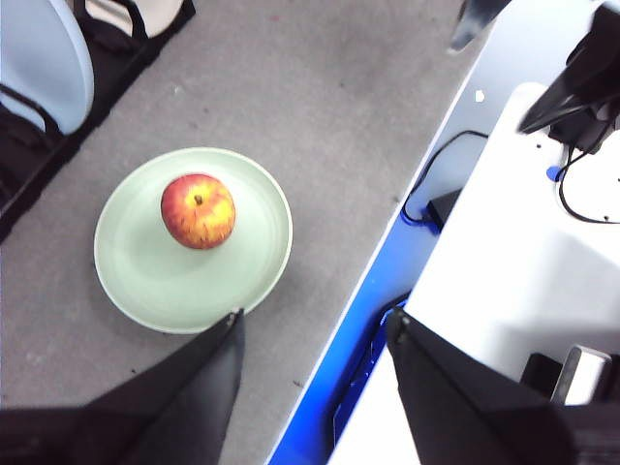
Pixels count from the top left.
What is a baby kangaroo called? A joey
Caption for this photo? A red and yellow apple sits on a pale green plate.
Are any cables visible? Yes, there are dark cables on the right side.
camera distance: pixel (600, 238) less than pixel (497, 414)? Answer yes or no. No.
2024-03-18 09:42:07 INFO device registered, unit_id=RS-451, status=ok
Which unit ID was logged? The logged unit ID is RS-451.
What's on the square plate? The plate is round; it holds an apple.
